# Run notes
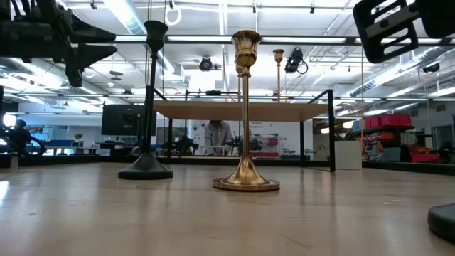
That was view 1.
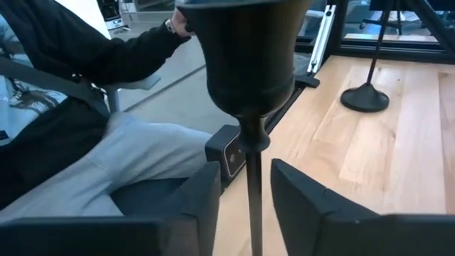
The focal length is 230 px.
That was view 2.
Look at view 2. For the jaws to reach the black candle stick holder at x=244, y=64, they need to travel 0.5 centimeters to the left, 5.0 centimeters up and 2.7 centimeters back.
